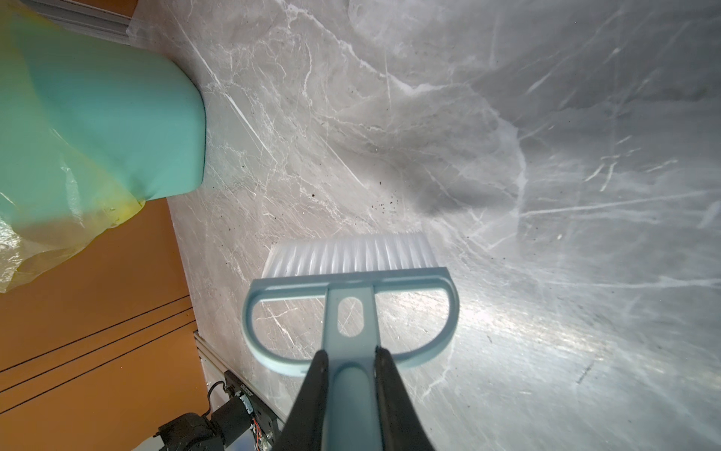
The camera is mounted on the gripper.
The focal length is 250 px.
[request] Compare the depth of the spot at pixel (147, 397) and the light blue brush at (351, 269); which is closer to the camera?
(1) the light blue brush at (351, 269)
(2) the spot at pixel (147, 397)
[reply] 1
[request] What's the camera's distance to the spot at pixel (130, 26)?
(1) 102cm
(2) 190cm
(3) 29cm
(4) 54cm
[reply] 4
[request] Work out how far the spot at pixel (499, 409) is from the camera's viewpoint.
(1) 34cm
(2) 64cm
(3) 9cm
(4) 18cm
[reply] 4
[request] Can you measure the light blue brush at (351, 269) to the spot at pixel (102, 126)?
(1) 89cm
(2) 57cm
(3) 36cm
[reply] 3
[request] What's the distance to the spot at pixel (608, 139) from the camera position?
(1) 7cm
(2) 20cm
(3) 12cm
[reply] 3
